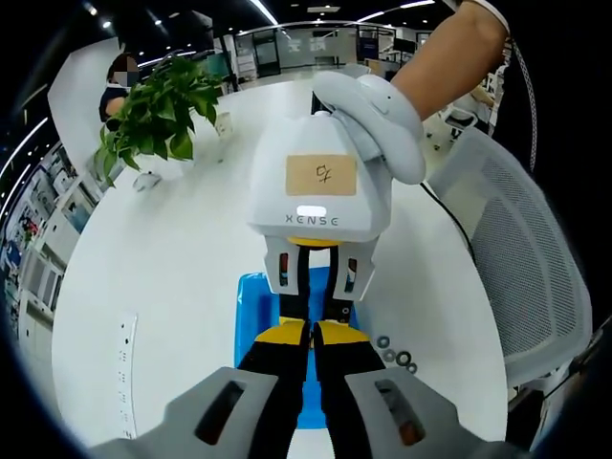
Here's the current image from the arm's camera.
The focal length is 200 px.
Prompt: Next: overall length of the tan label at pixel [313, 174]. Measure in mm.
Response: 27 mm or so.

